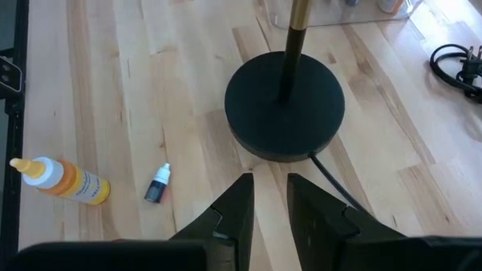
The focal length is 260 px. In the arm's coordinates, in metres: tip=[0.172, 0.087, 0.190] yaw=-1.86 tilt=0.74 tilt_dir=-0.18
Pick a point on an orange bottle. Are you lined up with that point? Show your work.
Orange bottle: pixel (63, 180)
Going straight down, the gripper lands at: (277, 223)
Gap right in the picture ≈ -0.200 m
Gap up in the picture ≈ 0.032 m
Picture right, in the arm's axes = (cos(yaw), sin(yaw)) = (cos(-1.86), sin(-1.86)) = (-0.285, -0.958)
Picture up, in the arm's axes = (-sin(yaw), cos(yaw)) = (0.958, -0.285)
Move = gap right × picture right + gap up × picture up = -0.200 × (-0.285, -0.958) + 0.032 × (0.958, -0.285) = (0.088, 0.182) m
New position = tip + move = (0.172, 0.087) + (0.088, 0.182) = (0.260, 0.269) m
Length of the move = √(0.088² + 0.182²) = 0.202 m
Lined up (within 0.02 m)? 0.202 ≥ 0.02, so no
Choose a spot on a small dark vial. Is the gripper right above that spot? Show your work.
Small dark vial: pixel (159, 184)
Going straight down, the gripper lands at: (277, 223)
Gap right in the picture ≈ -0.136 m
Gap up in the picture ≈ 0.042 m
Picture right, in the arm's axes = (cos(yaw), sin(yaw)) = (cos(-1.86), sin(-1.86)) = (-0.285, -0.958)
Picture up, in the arm's axes = (-sin(yaw), cos(yaw)) = (0.958, -0.285)
Move = gap right × picture right + gap up × picture up = -0.136 × (-0.285, -0.958) + 0.042 × (0.958, -0.285) = (0.079, 0.118) m
New position = tip + move = (0.172, 0.087) + (0.079, 0.118) = (0.251, 0.205) m
Length of the move = √(0.079² + 0.118²) = 0.142 m
Lined up (within 0.02 m)? 0.142 ≥ 0.02, so no
